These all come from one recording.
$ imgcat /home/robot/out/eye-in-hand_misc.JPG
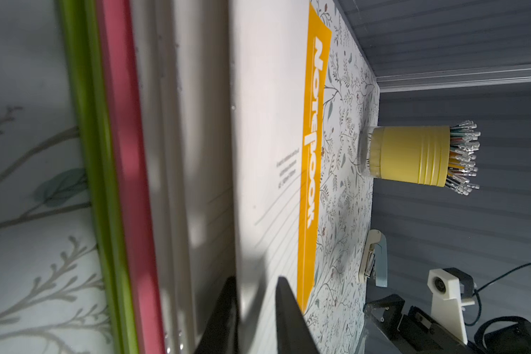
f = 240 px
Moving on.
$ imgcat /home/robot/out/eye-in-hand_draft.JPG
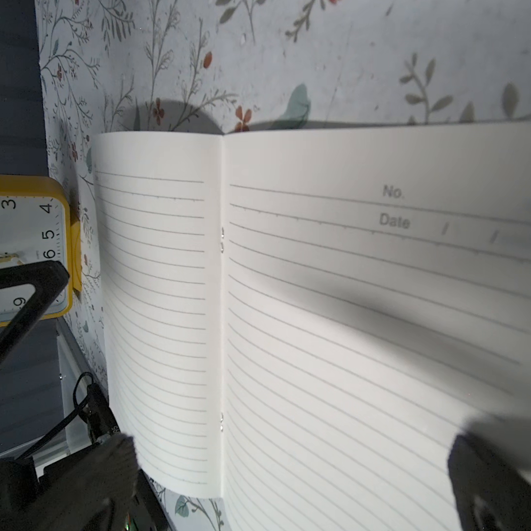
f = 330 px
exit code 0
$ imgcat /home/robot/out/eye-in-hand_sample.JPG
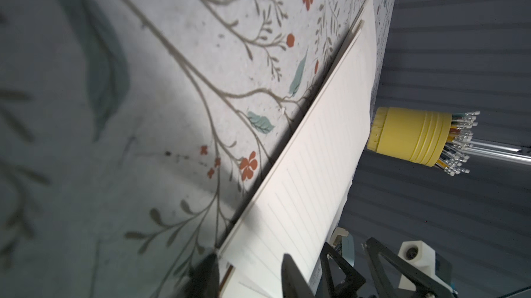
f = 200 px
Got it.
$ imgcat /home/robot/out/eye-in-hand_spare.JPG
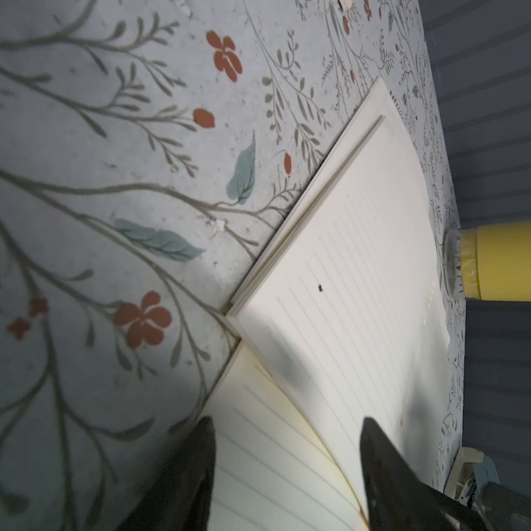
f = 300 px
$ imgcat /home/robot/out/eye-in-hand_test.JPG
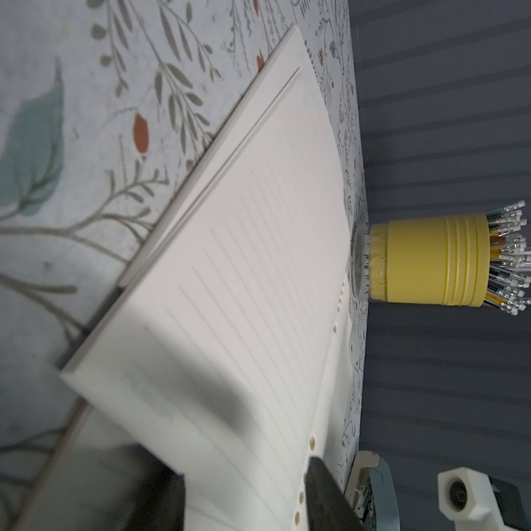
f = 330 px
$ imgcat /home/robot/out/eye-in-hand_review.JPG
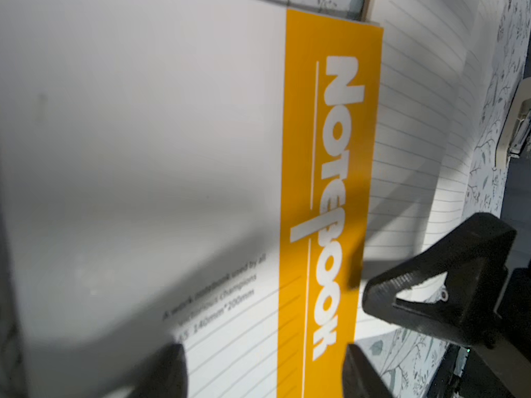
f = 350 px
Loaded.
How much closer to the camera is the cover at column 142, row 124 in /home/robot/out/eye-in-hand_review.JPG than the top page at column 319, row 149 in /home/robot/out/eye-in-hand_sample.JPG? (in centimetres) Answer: 7.3cm
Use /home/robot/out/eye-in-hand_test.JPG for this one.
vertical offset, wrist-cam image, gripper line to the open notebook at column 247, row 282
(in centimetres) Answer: Up: 3.6cm
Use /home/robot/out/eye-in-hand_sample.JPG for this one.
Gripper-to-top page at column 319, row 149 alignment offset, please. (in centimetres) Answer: Right: 5.4cm, up: 2.2cm
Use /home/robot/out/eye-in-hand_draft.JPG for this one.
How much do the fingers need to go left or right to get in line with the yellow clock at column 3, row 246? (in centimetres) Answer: Left: 29.5cm
